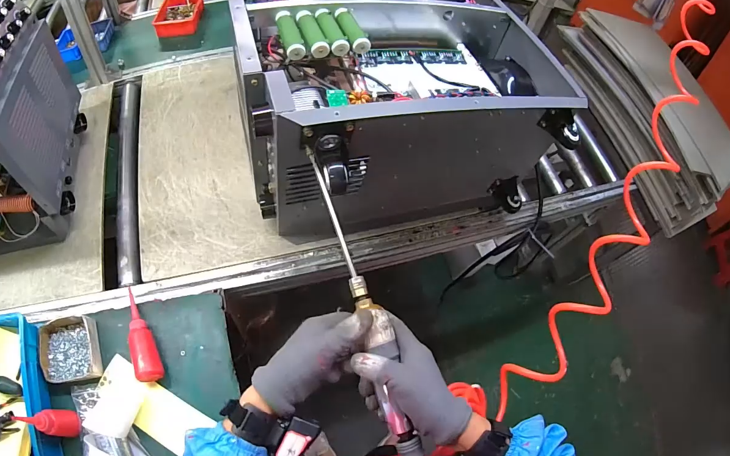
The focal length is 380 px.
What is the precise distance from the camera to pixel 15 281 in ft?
1.69

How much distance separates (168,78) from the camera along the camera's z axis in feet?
2.71

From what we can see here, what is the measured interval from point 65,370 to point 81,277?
0.646 ft

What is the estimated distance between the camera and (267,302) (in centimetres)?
106.2

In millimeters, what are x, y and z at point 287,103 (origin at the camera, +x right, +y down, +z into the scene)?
(-88, -147, 418)

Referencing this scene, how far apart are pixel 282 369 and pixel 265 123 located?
0.29 m

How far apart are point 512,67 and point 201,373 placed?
83.8 cm

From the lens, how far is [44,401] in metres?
0.40

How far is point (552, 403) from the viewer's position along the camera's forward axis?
150.8 cm

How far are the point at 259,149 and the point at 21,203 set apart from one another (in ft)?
1.59

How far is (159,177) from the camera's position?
0.69m

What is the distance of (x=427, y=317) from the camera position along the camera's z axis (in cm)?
152.2

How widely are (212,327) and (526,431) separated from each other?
486 millimetres

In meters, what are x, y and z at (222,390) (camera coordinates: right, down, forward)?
(-0.218, 0.261, 0.526)

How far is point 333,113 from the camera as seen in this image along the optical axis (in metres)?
0.42

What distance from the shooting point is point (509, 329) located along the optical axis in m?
1.57

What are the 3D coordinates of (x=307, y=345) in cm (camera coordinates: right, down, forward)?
(-5.6, 11.9, 36.4)

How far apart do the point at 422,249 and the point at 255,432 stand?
1.706 feet
